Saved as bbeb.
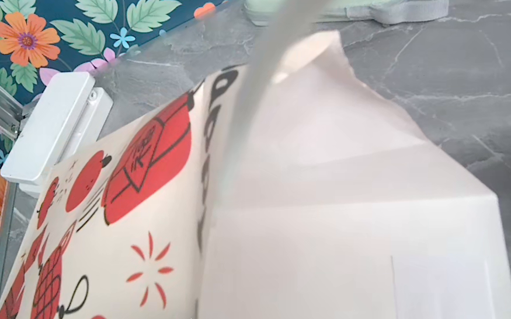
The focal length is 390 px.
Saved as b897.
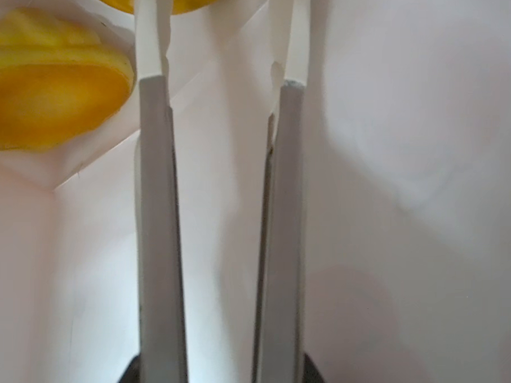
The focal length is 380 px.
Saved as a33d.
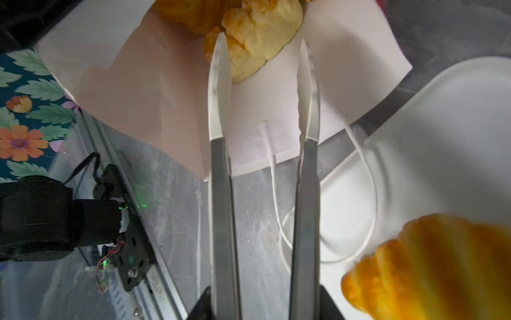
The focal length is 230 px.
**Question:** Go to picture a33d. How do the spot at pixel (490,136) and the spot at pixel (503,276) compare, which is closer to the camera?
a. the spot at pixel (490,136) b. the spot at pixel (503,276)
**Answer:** b.

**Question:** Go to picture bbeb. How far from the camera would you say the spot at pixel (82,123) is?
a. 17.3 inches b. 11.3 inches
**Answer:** a.

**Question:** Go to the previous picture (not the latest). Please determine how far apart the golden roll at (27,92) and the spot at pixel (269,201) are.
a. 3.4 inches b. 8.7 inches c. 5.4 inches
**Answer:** c.

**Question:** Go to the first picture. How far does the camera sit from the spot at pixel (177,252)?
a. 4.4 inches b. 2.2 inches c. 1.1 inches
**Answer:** a.

